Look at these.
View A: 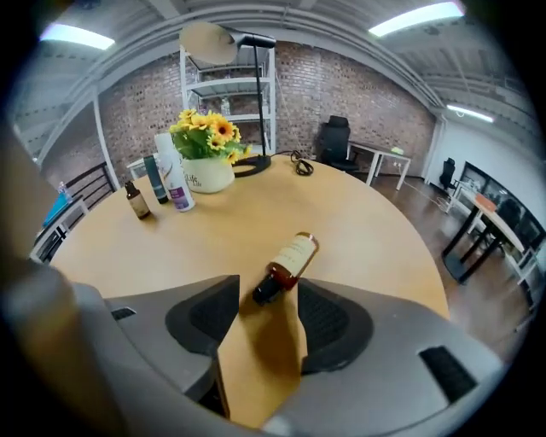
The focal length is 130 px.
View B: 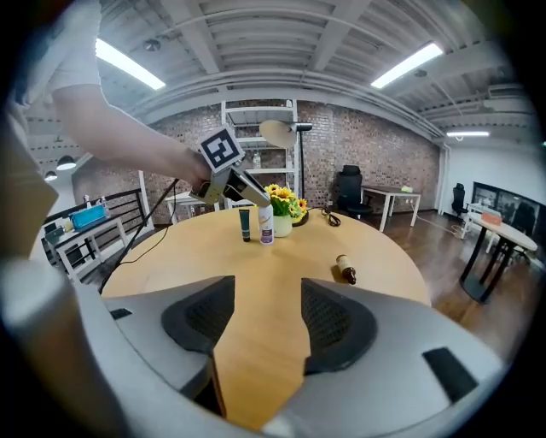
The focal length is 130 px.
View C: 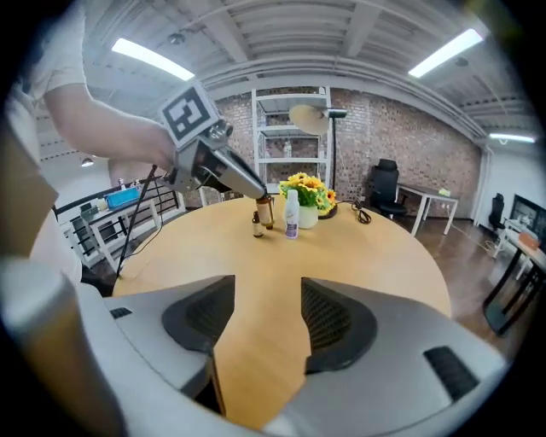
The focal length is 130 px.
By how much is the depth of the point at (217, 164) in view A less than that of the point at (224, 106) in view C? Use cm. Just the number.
176.8

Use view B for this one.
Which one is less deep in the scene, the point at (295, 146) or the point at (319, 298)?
point at (319, 298)

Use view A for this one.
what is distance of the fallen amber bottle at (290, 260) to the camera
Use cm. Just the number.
12.0

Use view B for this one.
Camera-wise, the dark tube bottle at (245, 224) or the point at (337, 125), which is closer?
dark tube bottle at (245, 224)

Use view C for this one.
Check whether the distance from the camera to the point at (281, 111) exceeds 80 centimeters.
yes

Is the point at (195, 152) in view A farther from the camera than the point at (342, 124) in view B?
no

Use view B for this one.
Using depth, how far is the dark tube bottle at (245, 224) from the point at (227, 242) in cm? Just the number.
9.6

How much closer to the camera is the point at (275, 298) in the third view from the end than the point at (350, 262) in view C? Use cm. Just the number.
15.9

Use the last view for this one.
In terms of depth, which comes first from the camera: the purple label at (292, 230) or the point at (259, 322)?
point at (259, 322)

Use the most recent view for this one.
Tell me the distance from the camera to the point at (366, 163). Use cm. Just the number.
192.9

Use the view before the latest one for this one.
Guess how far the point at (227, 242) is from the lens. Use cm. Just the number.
43.7

